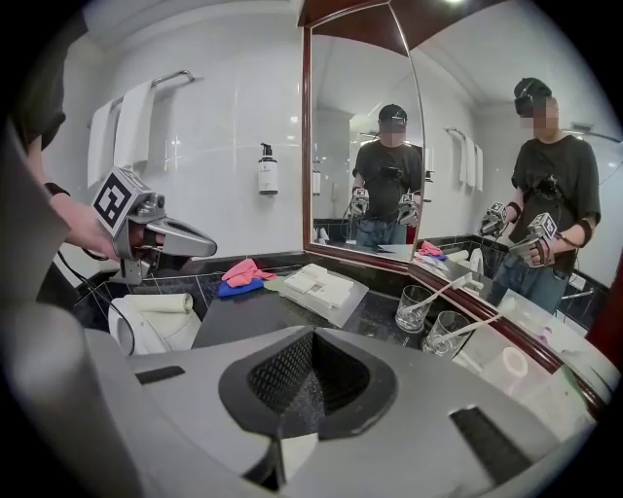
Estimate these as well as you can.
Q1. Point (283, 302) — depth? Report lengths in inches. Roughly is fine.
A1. 17

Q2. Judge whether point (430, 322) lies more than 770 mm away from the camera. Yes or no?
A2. no

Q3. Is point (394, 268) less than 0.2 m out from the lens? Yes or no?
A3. no

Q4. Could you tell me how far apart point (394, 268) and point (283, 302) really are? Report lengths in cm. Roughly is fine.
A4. 36

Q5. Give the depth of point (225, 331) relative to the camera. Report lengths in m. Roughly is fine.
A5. 0.32

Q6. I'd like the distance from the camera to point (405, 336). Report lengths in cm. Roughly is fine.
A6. 29

